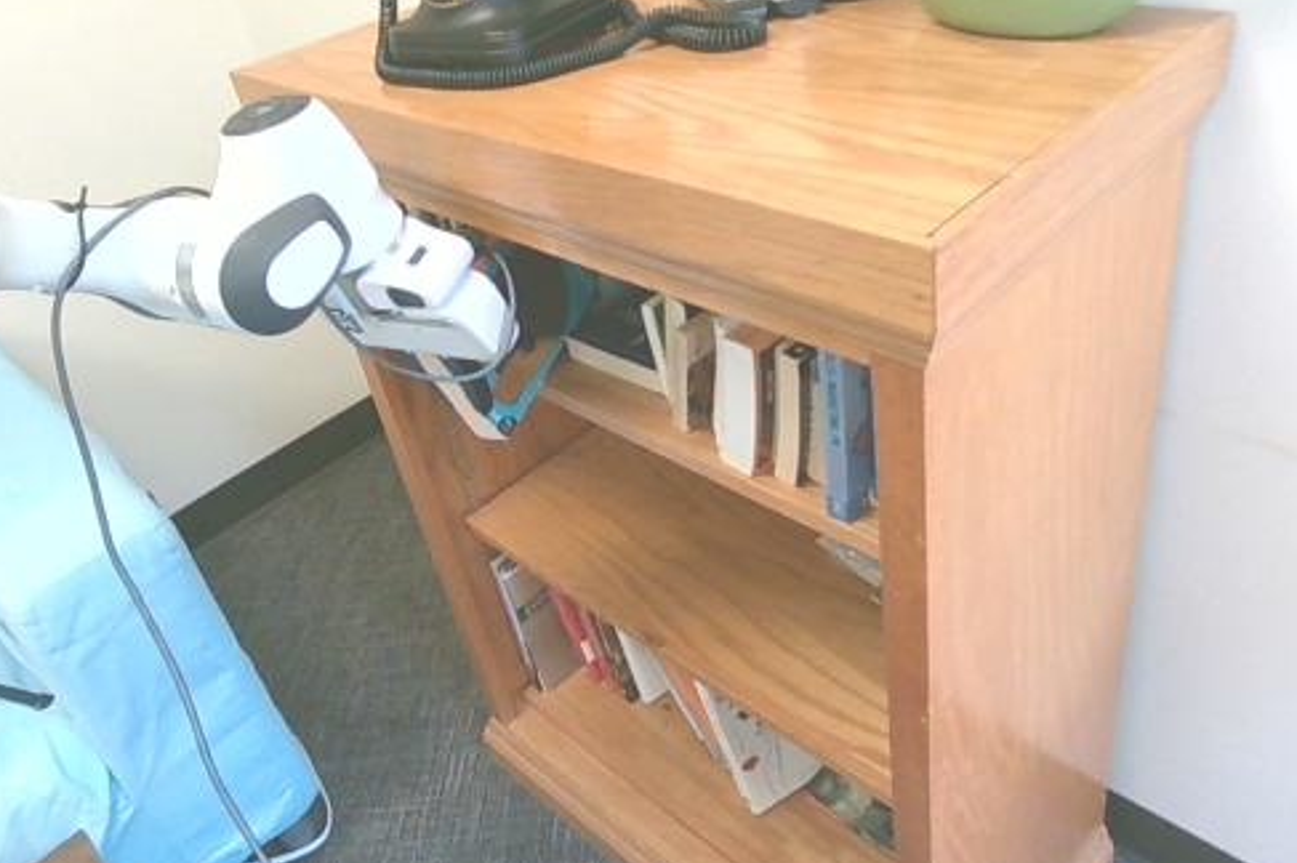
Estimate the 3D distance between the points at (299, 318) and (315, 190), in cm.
9.3
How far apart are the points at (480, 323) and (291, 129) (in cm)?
20.3
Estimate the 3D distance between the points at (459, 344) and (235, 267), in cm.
20.9
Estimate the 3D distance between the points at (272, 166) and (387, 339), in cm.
22.4
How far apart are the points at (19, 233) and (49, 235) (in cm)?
2.2
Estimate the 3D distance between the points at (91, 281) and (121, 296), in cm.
3.0
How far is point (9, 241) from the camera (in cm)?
67.5
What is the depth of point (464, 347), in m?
0.872
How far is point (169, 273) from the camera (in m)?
0.738
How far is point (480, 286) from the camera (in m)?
0.841
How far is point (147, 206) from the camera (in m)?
0.773
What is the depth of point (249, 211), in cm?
72.3
